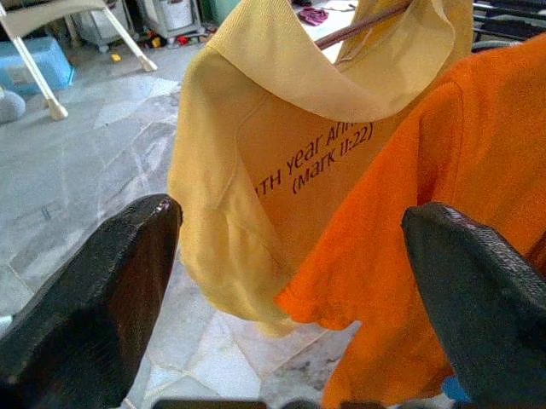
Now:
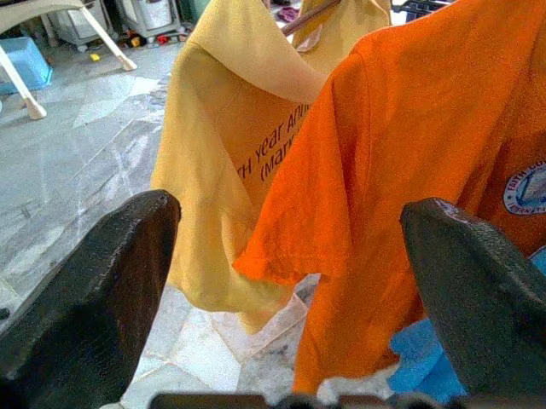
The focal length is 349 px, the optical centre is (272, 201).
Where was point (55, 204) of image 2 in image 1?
[75, 206]
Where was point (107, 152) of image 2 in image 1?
[127, 155]
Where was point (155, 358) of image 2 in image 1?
[174, 370]
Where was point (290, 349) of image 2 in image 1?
[312, 366]
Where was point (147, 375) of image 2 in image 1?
[165, 387]
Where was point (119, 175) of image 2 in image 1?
[138, 177]
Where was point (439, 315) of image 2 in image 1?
on the gripper
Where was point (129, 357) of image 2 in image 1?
on the gripper
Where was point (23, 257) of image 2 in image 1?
[43, 260]
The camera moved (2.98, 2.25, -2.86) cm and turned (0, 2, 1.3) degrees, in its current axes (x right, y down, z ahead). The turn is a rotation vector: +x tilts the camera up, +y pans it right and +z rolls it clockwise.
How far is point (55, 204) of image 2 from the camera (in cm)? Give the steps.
Match in image 1: (75, 206)
Lens distortion: small
Without the rotation = (75, 206) rotated by (0, -2, -1.3) degrees = (59, 211)
Shift in y = 211 - 204 = 7 px, too small to triangulate
Depth by eye ≈ 112.5 cm
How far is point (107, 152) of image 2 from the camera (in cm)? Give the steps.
Match in image 1: (127, 155)
Lens distortion: small
Without the rotation = (127, 155) rotated by (0, -2, -1.3) degrees = (111, 158)
Shift in y = 158 - 152 = 6 px, too small to triangulate
Depth by eye ≈ 131.1 cm
